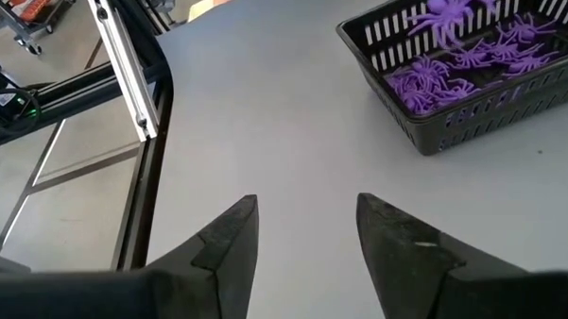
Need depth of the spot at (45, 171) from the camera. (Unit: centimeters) Maybe 180.4 cm.
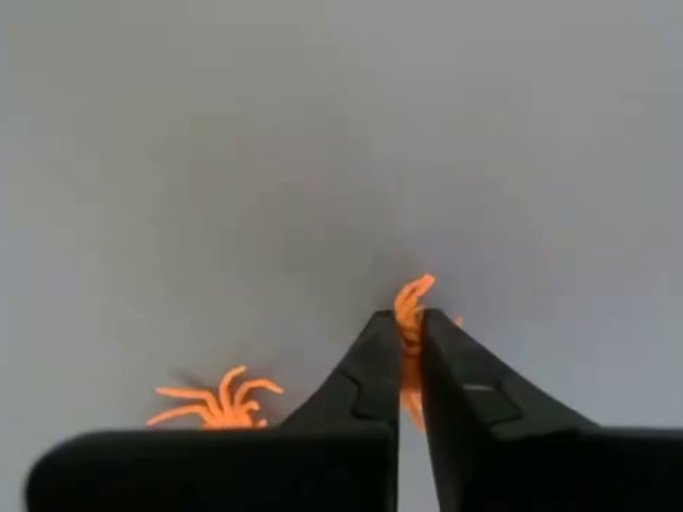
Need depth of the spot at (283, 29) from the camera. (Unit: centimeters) Maybe 10.6 cm.
